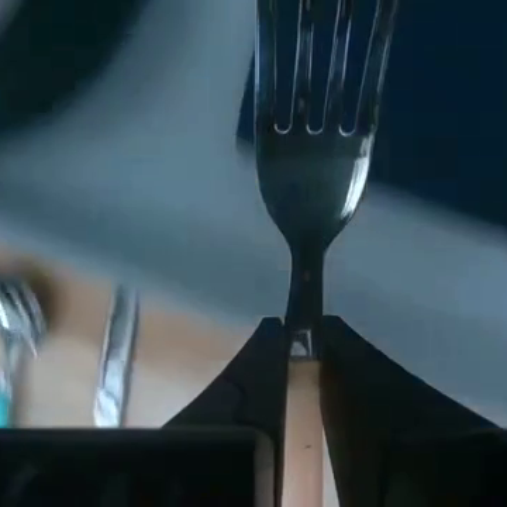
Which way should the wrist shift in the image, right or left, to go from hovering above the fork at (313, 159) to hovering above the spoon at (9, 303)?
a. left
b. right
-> a
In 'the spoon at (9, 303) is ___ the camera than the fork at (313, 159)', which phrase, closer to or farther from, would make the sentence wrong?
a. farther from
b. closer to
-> b
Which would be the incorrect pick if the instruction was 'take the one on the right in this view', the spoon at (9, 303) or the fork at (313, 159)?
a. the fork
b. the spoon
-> b
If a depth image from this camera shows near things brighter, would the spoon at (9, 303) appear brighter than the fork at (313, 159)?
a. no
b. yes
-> a
